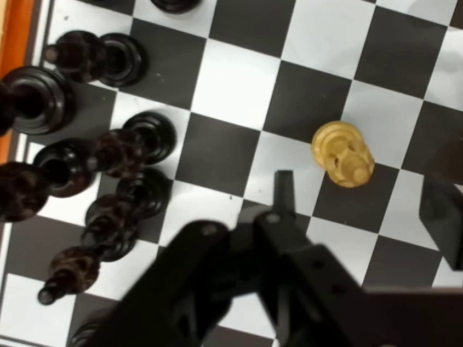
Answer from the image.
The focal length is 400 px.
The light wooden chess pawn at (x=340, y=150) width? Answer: 22 mm
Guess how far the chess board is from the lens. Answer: 208 mm
